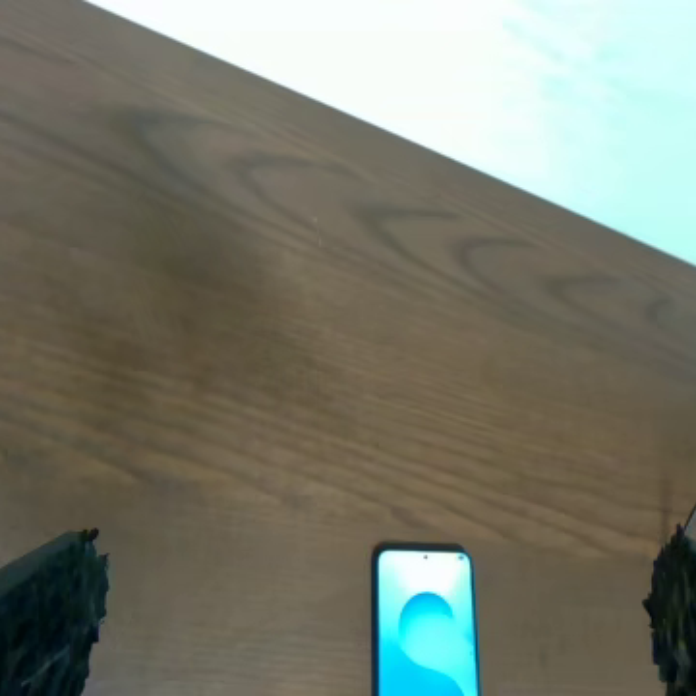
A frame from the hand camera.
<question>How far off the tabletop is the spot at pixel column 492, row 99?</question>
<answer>It's 0.078 meters up.</answer>
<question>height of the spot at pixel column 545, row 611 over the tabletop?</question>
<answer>Its height is 0.000 meters.</answer>
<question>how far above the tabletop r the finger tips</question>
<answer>I'd estimate 0.304 meters.</answer>
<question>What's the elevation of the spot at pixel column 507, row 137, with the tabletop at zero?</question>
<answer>Its height is 0.049 meters.</answer>
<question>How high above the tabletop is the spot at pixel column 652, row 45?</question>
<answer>Its height is 0.182 meters.</answer>
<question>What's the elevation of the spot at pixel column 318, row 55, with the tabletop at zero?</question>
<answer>It's 0.045 meters up.</answer>
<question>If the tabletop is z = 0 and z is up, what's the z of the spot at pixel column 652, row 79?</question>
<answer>It's 0.159 meters up.</answer>
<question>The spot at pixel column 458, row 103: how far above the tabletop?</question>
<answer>Its height is 0.059 meters.</answer>
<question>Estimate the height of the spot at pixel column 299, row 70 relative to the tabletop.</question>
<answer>It's 0.023 meters up.</answer>
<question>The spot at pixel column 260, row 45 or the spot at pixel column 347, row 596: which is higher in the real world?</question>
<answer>It's the spot at pixel column 260, row 45.</answer>
